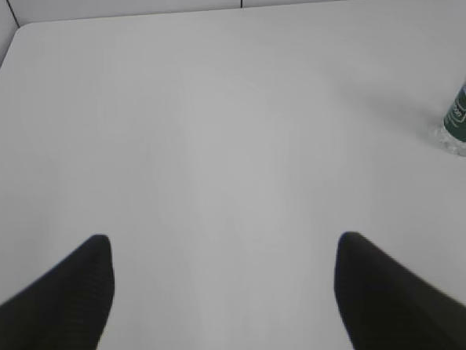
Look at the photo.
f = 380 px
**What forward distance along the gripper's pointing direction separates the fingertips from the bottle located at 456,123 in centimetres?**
33.1 cm

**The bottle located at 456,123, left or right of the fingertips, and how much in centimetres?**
right by 27.3 cm

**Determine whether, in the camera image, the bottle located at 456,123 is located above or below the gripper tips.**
above

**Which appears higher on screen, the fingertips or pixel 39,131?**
pixel 39,131

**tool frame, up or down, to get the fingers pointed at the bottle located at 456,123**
down

